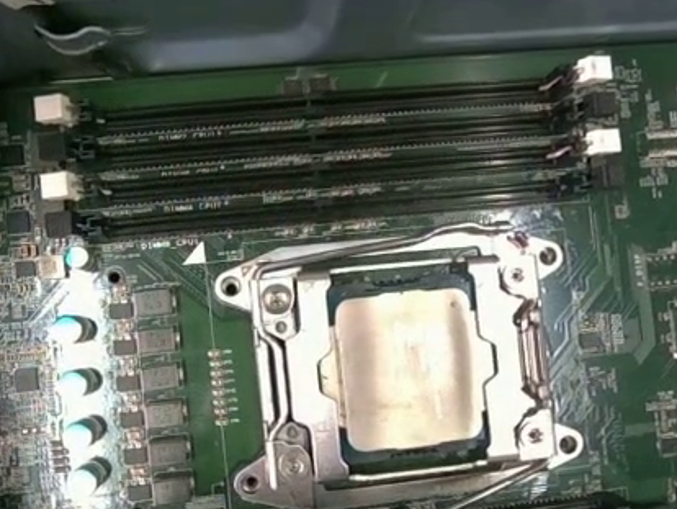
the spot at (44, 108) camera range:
16.8 cm
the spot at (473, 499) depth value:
18.8 cm
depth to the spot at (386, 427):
18.1 cm
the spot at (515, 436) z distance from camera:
18.7 cm
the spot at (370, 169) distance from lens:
19.4 cm
